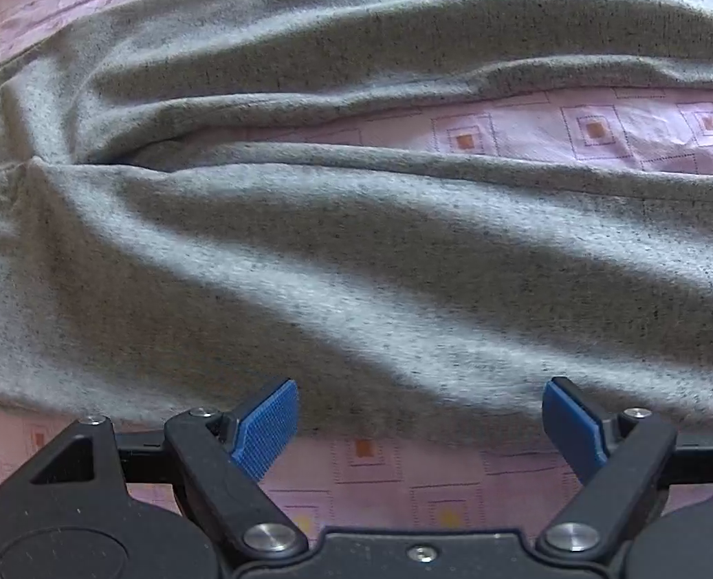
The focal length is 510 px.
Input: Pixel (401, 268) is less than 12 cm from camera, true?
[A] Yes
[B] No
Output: [B] No
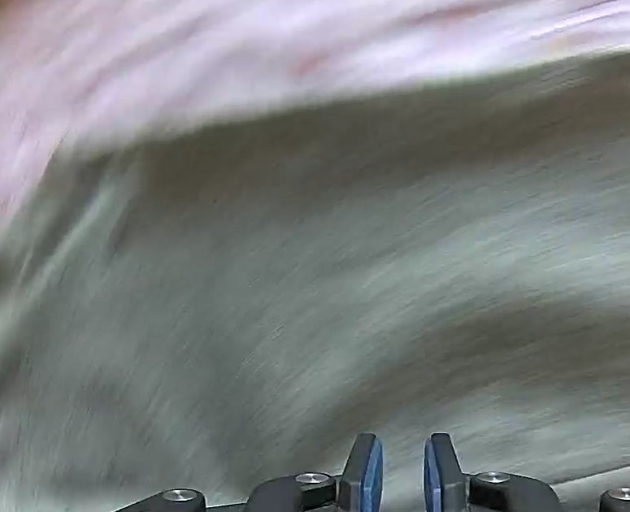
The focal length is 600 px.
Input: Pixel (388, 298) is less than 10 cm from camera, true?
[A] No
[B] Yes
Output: [A] No
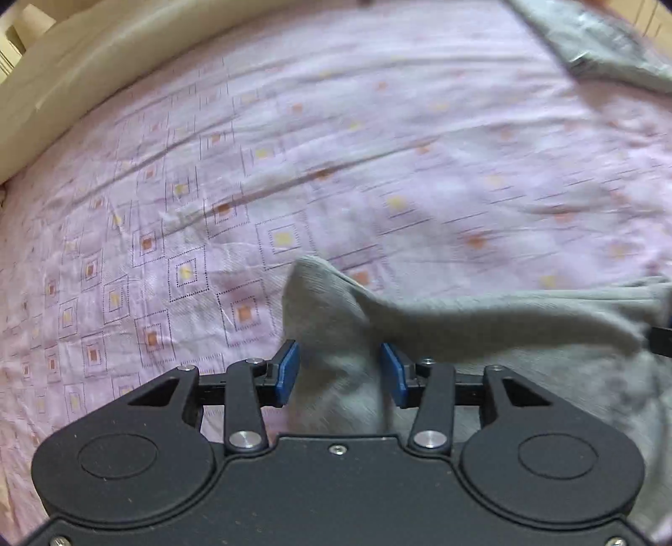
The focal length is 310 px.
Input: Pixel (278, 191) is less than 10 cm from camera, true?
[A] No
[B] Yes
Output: [A] No
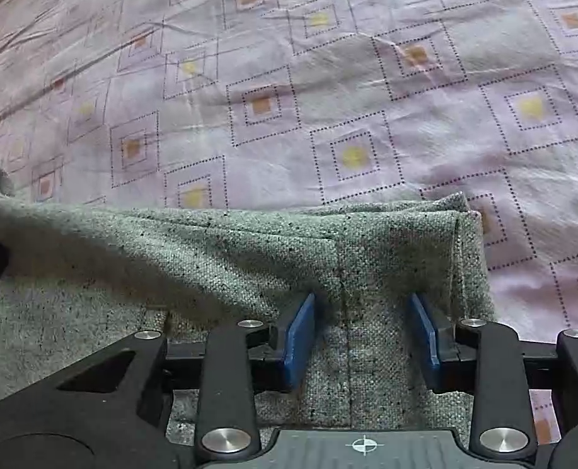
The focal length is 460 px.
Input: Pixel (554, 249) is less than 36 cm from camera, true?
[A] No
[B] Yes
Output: [B] Yes
